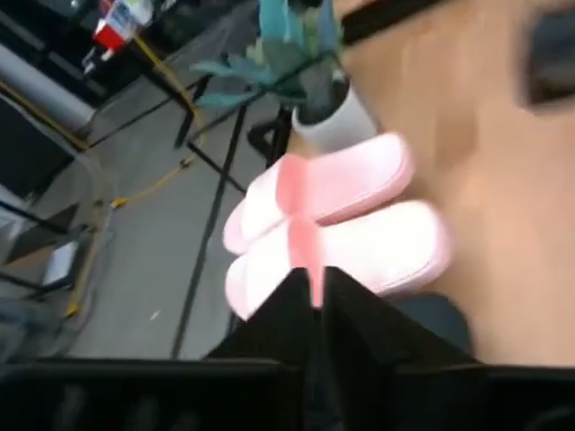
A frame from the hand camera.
> Need to know if pixel 387,37 is further from the camera than pixel 313,224. (yes/no)
Yes.
> Pixel 483,44 closer than 80 cm to the lens? (yes/no)
Yes.
> At what distance from the camera does pixel 545,325 appear? Round it. Use a full sentence.
Along the camera's viewing axis, pixel 545,325 is 31 cm out.
> Report the depth value at pixel 4,271. Round it. Use a full sentence.
The distance between the camera and pixel 4,271 comes out to 305 cm.
> Guess how far pixel 325,67 is from the lens. Round it. Use a full sentence.
From the lens, pixel 325,67 is about 43 cm away.
